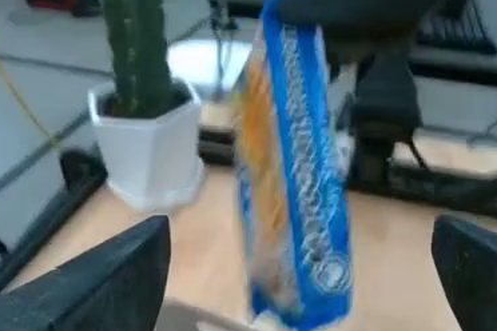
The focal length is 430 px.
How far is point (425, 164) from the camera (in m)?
0.624
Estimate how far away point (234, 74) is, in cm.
137.3
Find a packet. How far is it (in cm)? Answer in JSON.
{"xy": [287, 175], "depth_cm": 16.0}
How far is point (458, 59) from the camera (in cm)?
86.5
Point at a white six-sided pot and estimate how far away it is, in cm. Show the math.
Pixel: (148, 147)
Endpoints: (99, 148), (197, 144)
Size in the image = sqrt((197 - 99)**2 + (148 - 144)**2) = 98 px
Physical size ~ 11.9 cm
Distance from the camera = focal length * physical size / size in the image = 430 * 11.9 / 98 = 52.2 cm
